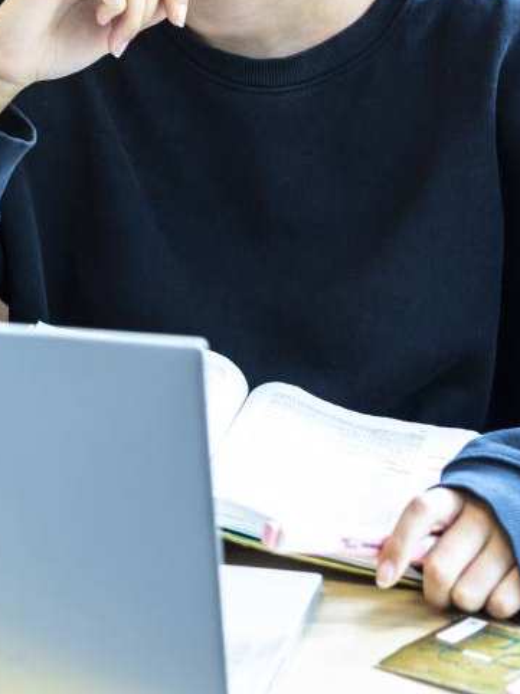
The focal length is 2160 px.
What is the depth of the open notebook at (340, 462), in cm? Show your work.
Opposite edges: (207, 356), (472, 439)
Physical span ≈ 17.1 cm
Span in pixels = sqrt((472 - 207)^2 + (439 - 356)^2) = 278 px
Distance from the camera = focal length * physical span / span in pixels = 2160 * 17.1 / 278 = 132.9 cm
